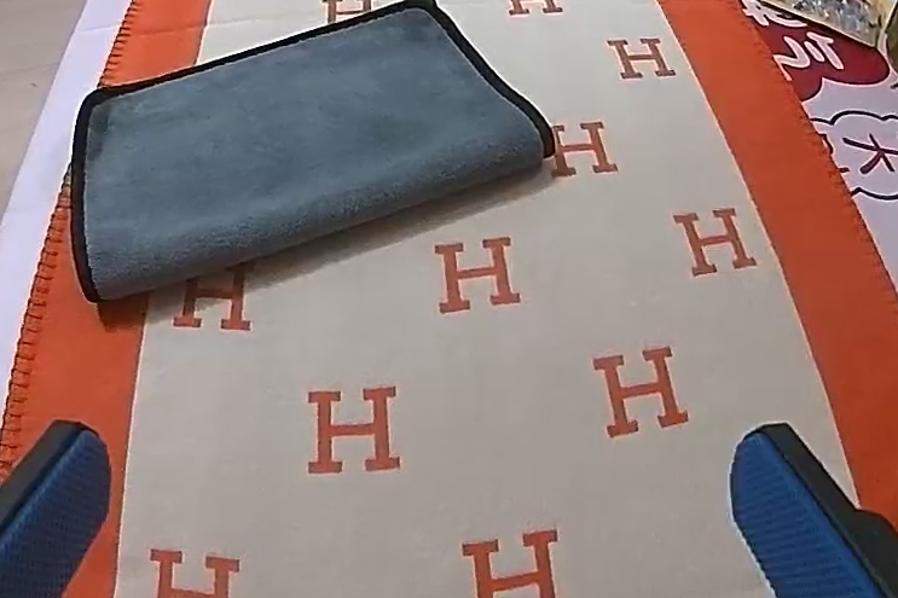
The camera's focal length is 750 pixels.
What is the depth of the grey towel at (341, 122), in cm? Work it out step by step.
Physical span ≈ 29.0 cm
Edge pixels: (71, 207), (496, 75)
Span in pixels = sqrt((496 - 71)^2 + (207 - 75)^2) = 445 px
Depth = focal length * physical span / span in pixels = 750 * 29.0 / 445 = 48.9 cm
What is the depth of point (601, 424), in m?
0.355
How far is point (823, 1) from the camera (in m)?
0.576
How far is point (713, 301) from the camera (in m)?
0.398
